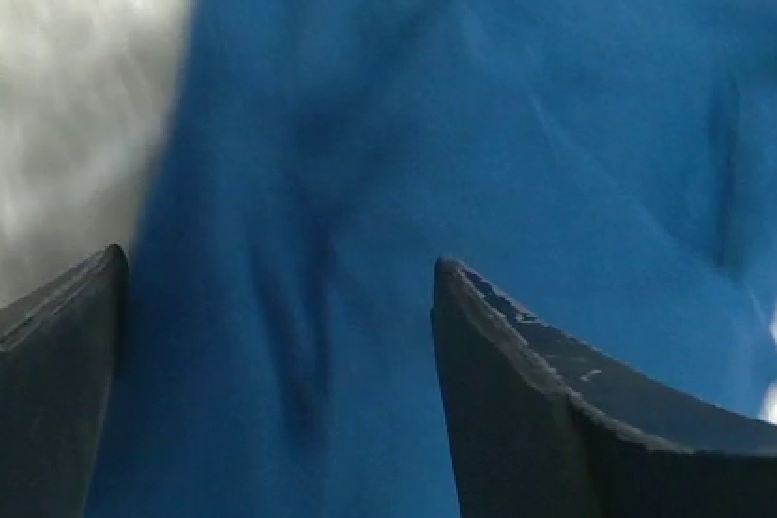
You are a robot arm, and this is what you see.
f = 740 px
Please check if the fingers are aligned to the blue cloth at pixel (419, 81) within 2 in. yep
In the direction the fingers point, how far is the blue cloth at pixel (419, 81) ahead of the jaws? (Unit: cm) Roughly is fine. Approximately 6 cm.
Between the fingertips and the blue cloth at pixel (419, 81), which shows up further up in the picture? The blue cloth at pixel (419, 81).
